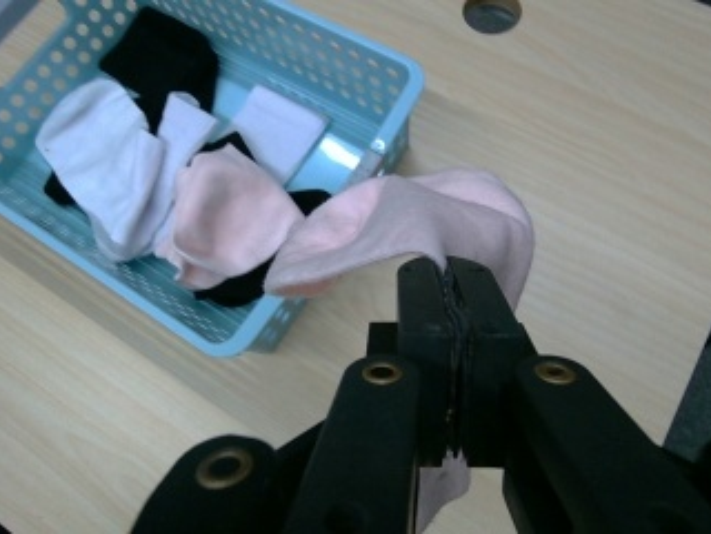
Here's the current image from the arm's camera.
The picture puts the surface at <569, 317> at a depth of 12.5 inches.
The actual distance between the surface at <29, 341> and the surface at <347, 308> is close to 9.2 inches.
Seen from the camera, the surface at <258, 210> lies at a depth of 13.5 inches.
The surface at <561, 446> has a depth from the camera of 2.2 inches.
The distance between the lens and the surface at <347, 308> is 13.4 inches.
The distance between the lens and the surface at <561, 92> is 14.5 inches.
